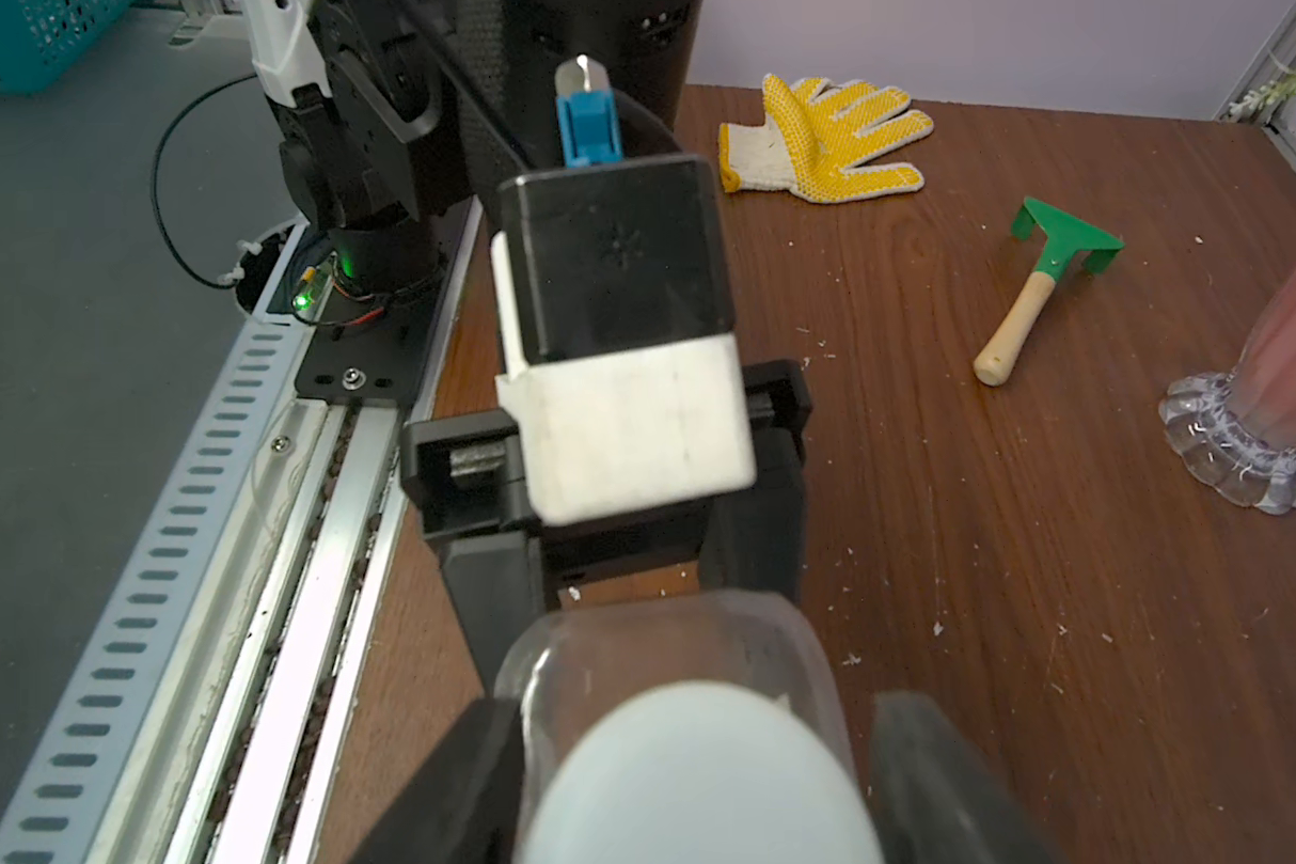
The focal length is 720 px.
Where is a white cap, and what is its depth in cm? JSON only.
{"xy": [698, 848], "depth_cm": 7.1}
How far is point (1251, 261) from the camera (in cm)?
58.9
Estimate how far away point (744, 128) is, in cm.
63.1
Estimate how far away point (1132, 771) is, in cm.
34.6
